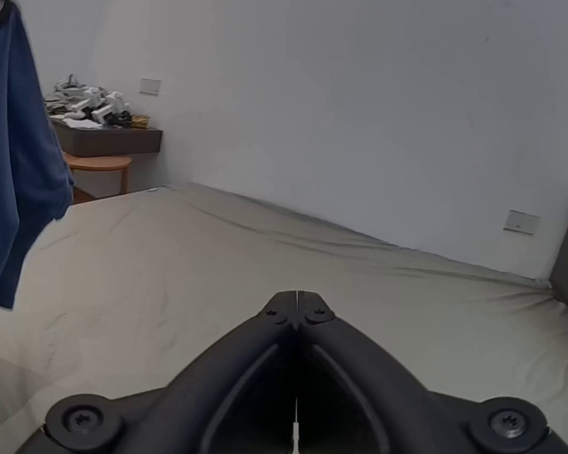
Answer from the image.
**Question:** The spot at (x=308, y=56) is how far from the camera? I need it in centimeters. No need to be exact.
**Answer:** 132 cm.

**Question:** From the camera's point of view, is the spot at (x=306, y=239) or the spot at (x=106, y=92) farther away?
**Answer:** The spot at (x=106, y=92).

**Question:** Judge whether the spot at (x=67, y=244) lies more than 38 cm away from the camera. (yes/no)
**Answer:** Yes

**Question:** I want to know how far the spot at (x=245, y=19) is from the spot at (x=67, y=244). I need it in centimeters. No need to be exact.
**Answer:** It comes to 136 cm.

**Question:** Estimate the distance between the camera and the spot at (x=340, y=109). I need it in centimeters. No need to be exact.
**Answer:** The camera is 134 cm from the spot at (x=340, y=109).

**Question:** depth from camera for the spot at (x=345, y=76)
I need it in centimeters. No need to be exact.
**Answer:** About 129 cm from the camera.

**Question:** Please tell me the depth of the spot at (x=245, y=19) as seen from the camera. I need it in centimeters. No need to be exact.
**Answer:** 137 cm or so.

